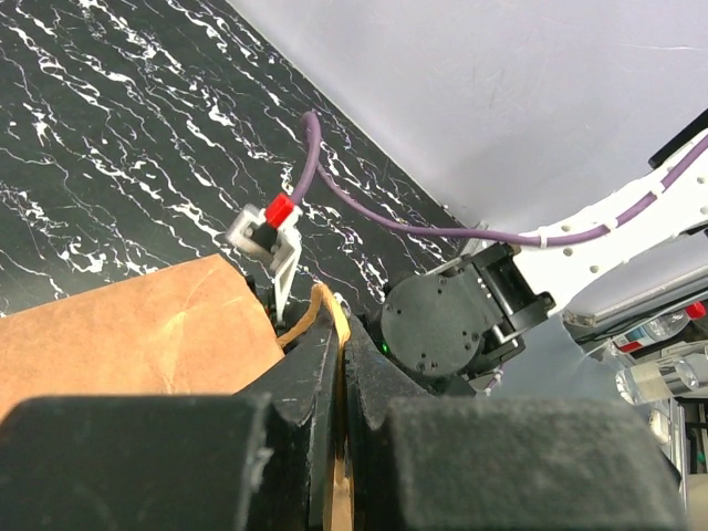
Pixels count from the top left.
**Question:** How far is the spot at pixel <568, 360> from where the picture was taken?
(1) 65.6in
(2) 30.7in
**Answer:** 2

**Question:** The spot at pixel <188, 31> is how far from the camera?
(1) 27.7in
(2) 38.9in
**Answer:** 1

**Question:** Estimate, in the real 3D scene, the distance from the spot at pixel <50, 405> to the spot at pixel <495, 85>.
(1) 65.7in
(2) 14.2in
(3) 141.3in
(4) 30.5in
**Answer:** 4

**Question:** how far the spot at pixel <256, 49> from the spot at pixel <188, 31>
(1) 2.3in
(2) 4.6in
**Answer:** 2

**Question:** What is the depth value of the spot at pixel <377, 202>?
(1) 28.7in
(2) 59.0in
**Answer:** 1

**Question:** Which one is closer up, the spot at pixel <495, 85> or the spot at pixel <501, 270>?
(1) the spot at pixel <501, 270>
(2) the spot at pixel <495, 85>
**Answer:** 1

